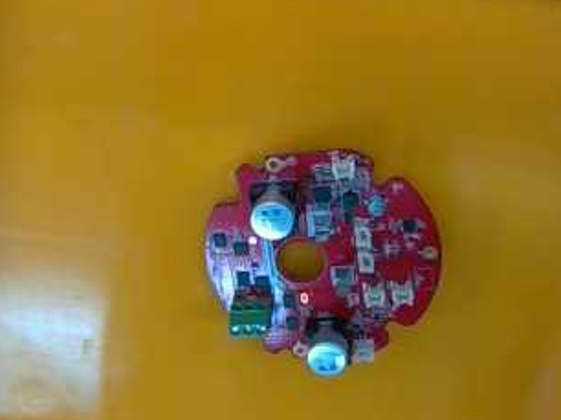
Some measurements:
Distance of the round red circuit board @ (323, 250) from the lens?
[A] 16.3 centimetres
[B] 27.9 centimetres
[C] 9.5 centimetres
[B]
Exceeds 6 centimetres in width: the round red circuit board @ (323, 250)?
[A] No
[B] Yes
[B]
